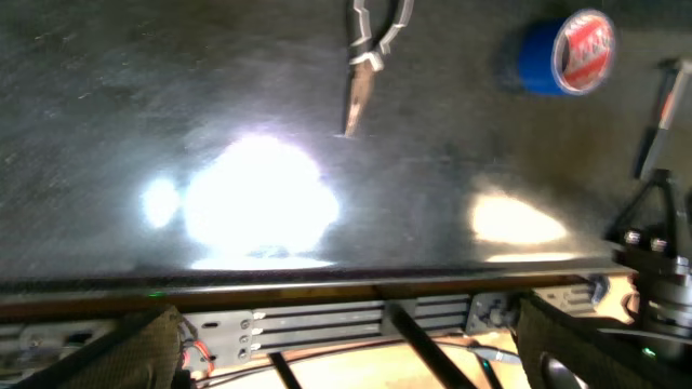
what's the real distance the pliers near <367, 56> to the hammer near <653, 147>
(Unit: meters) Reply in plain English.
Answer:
Approximately 0.512m.
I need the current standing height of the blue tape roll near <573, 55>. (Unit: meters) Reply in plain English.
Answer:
Its top is 0.054m up.
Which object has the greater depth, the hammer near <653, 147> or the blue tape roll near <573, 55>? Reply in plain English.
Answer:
The hammer sits farther back.
